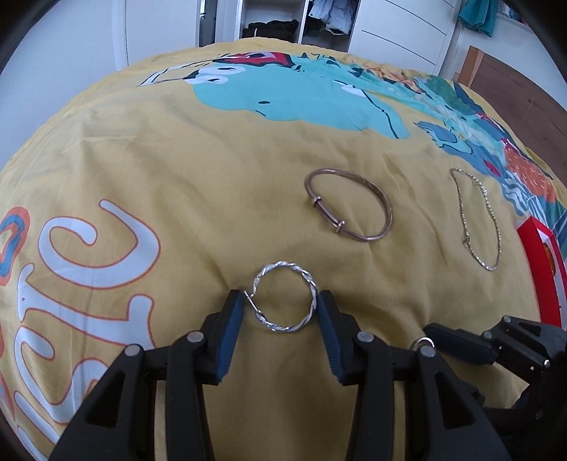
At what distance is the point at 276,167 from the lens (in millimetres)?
151

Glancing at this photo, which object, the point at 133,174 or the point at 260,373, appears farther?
the point at 133,174

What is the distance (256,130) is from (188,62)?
0.443 metres

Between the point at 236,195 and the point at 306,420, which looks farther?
the point at 236,195

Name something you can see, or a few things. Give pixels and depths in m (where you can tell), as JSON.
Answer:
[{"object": "thin chain bracelet", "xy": [478, 220]}, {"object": "twisted silver hoop", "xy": [283, 297]}, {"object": "wooden floor", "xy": [513, 88]}, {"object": "rose-gold bangle", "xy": [349, 205]}, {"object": "ring", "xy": [424, 343]}, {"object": "yellow bedspread", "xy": [212, 184], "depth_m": 0.135}]

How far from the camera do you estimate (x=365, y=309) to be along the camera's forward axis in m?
0.105

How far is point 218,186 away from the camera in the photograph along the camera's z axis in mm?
135

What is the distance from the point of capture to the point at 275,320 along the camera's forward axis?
0.319ft

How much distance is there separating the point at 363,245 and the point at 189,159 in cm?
13.5

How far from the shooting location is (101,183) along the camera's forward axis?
0.119 metres

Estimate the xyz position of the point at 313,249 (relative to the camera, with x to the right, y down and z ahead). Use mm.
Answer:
(18, 6, 119)

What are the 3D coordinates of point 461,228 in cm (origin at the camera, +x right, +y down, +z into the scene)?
(16.9, -1.0, 15.2)

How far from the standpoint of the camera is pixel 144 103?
0.200m

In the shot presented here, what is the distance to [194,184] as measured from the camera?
0.438 ft

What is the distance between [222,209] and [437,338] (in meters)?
0.155

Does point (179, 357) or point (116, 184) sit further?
point (116, 184)

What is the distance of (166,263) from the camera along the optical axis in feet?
0.331

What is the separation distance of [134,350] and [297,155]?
0.165 meters
